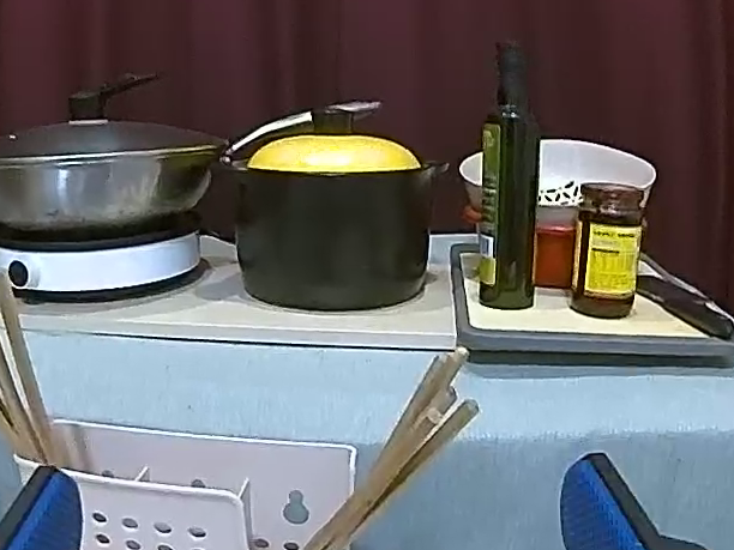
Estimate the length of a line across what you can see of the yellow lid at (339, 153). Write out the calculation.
Physical size ≈ 16.8 cm
Edge pixels: (253, 153), (411, 153)
Size in the image = 411 - 253 = 158 px
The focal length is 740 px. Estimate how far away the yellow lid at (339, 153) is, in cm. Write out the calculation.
Depth = focal length * physical size / size in the image = 740 * 16.8 / 158 = 78.7 cm
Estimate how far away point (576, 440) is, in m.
0.57
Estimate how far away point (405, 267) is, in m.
0.78
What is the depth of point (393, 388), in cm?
64.3
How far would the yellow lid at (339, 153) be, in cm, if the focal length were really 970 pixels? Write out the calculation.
Depth = focal length * physical size / size in the image = 970 * 16.8 / 158 = 103.1 cm
